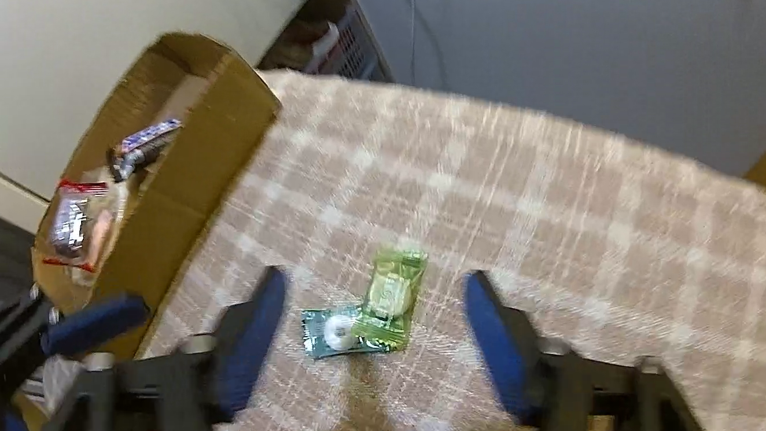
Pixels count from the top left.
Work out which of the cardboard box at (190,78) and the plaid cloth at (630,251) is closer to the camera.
The closer one is the plaid cloth.
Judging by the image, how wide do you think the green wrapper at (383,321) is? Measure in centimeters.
I'd put it at 2.3 cm.
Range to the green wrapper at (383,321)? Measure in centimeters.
Looks like 15.7 cm.
